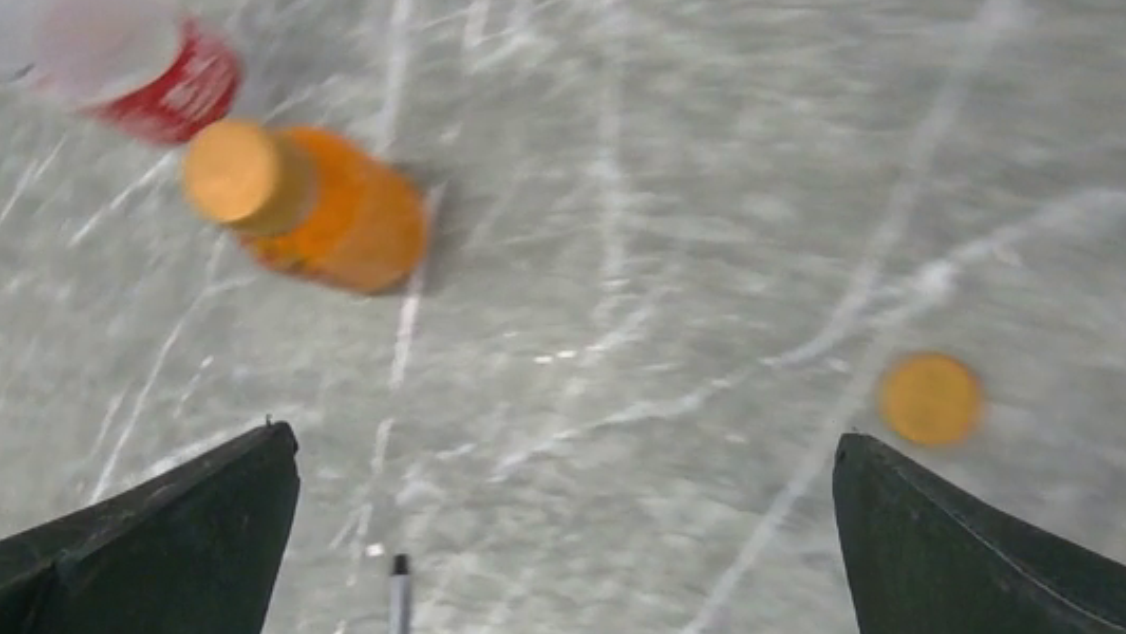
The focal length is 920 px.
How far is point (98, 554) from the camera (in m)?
0.09
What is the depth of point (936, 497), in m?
0.11
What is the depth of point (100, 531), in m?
0.10
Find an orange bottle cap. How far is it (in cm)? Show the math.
Pixel: (246, 170)
Edges: (186, 153), (310, 203)
Apparent size = sqrt((310 - 186)**2 + (203 - 153)**2) = 134 px
Physical size ~ 4.6 cm
Depth = focal length * physical size / apparent size = 920 * 4.6 / 134 = 31.6 cm
